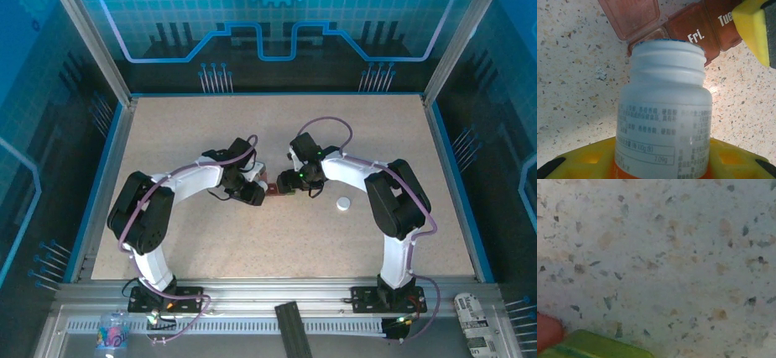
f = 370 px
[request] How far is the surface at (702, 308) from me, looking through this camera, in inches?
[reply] 3.9
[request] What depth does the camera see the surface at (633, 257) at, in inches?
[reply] 3.9
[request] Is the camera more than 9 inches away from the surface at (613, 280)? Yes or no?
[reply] no
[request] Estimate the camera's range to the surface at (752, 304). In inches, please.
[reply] 3.8
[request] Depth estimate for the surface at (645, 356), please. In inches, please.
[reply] 3.9
